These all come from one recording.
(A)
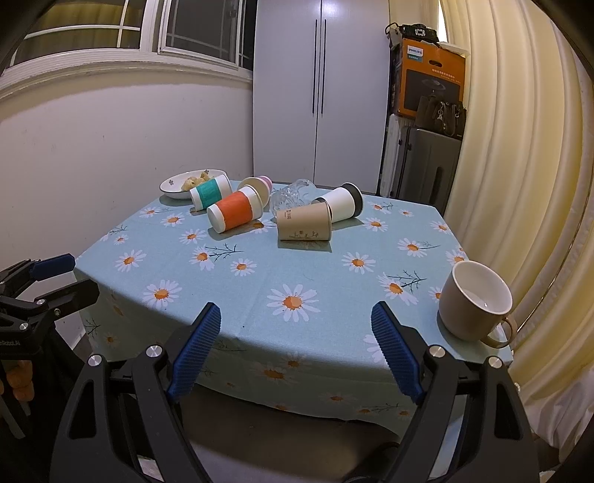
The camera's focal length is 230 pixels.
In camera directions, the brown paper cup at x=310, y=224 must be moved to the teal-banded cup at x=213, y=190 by 21 centimetres left, 9 centimetres up and 11 centimetres forward.
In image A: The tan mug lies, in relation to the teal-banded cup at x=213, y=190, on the right side of it in the image.
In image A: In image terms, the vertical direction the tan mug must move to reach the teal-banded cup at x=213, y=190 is up.
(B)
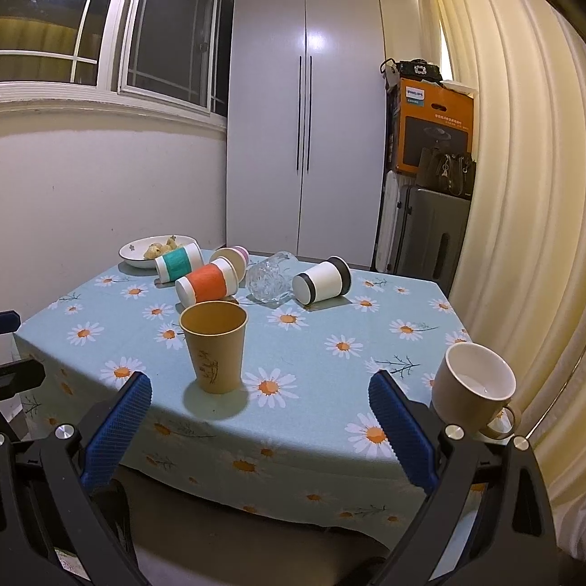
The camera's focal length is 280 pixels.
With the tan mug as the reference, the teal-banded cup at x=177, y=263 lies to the left in the picture.
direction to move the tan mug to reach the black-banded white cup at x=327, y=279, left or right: left
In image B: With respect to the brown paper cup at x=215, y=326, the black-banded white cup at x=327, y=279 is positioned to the right in the frame.
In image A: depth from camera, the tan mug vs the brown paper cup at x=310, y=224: closer
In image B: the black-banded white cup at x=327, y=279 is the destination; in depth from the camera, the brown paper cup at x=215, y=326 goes farther
